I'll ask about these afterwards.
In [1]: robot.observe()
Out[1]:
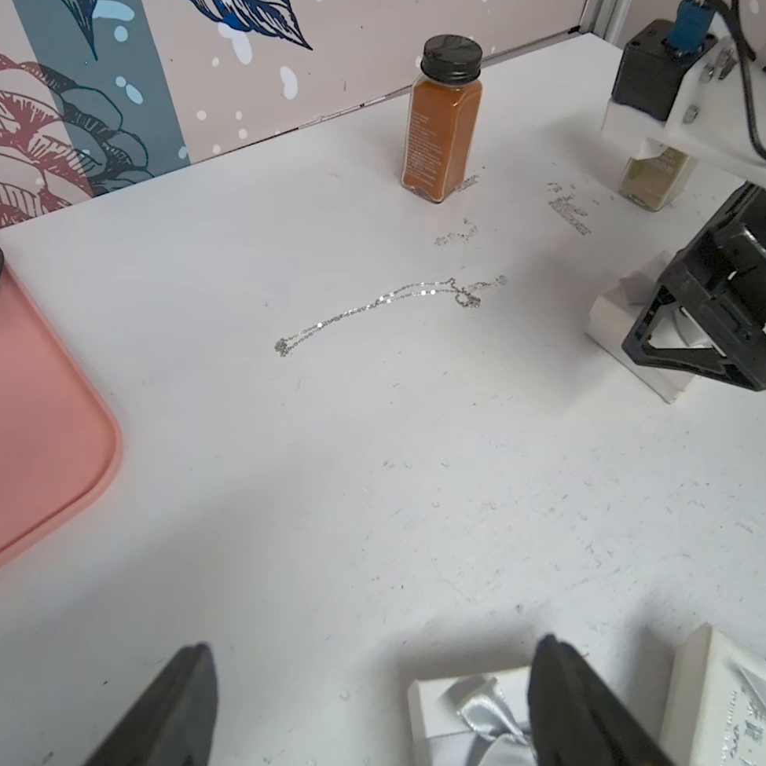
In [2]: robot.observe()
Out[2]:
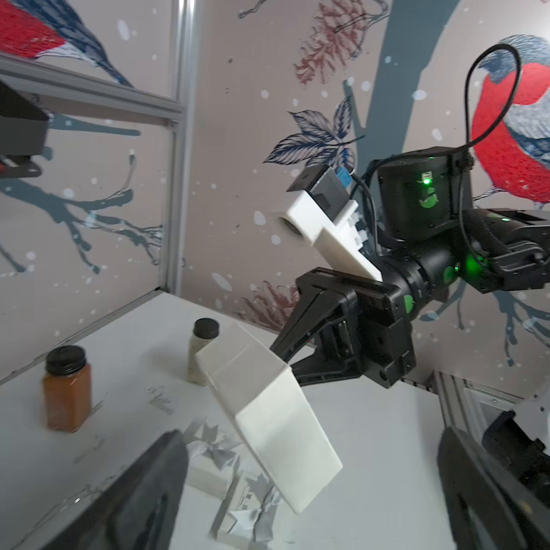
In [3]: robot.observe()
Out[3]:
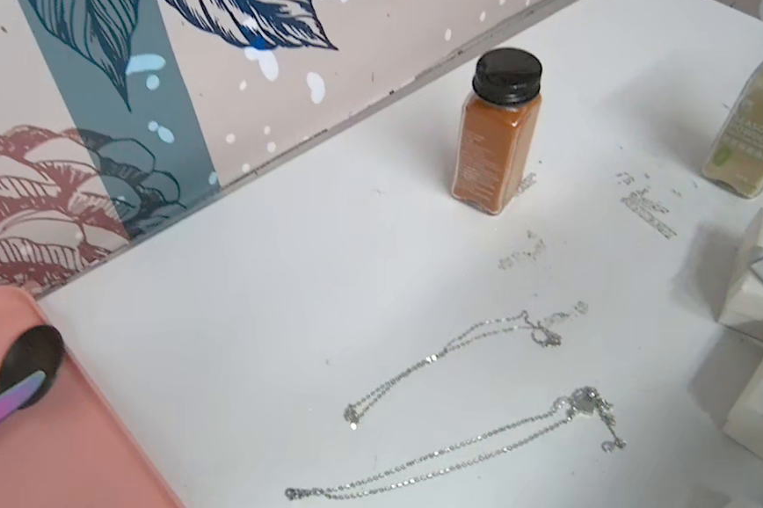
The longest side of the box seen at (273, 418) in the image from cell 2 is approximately 3.8 in.
